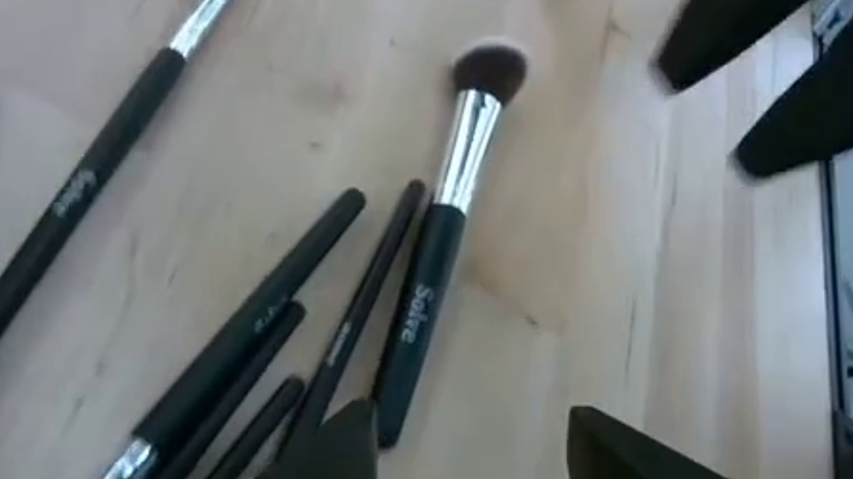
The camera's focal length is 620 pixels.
the makeup brush near x=489, y=69 forward separation from the fingertips along the tool axis ... 12.1cm
the makeup brush near x=489, y=69 horizontal side vs hand ... right
the makeup brush near x=489, y=69 height off gripper centerline, wrist view ... up by 6.4cm
